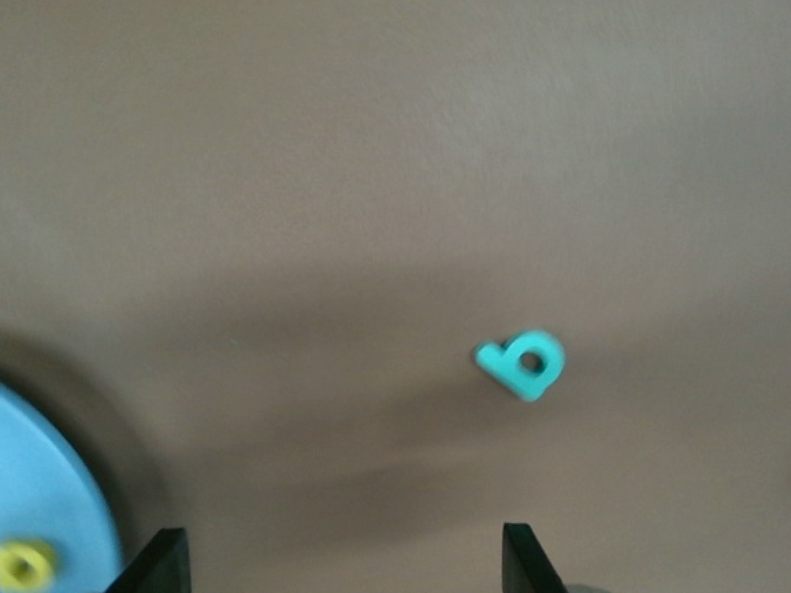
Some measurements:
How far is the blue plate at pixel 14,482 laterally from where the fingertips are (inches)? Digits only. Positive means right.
-6.1

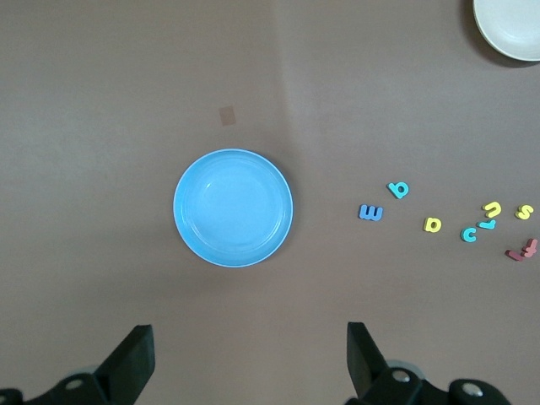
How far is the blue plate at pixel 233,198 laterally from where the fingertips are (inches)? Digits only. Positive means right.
-2.3

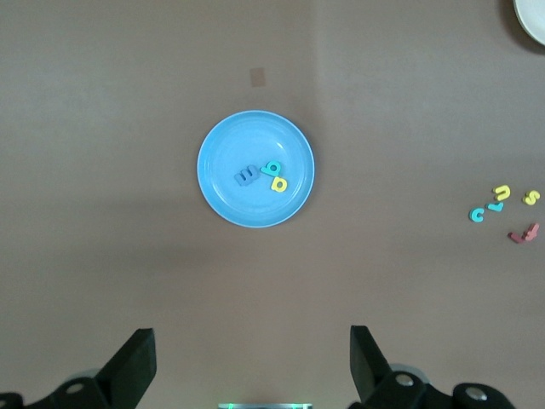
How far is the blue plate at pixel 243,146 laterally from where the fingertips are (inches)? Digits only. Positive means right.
-1.8

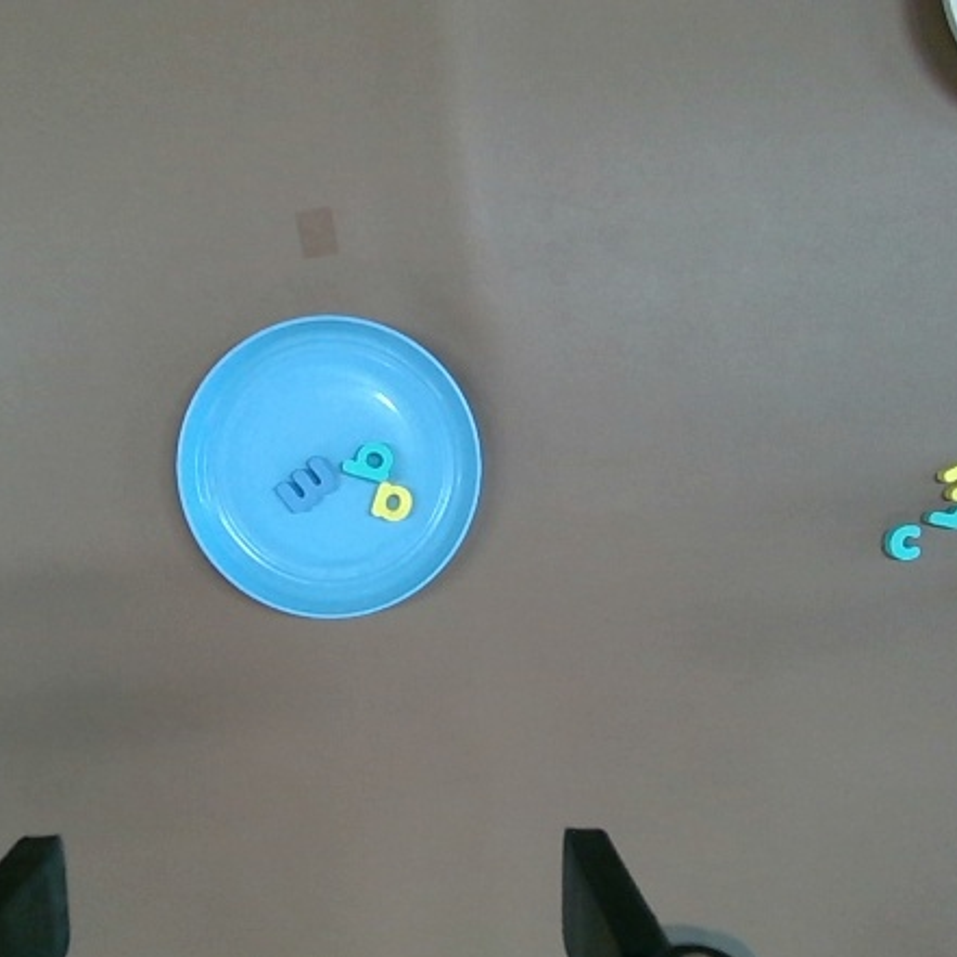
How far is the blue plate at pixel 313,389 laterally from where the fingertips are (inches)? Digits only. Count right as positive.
-1.1

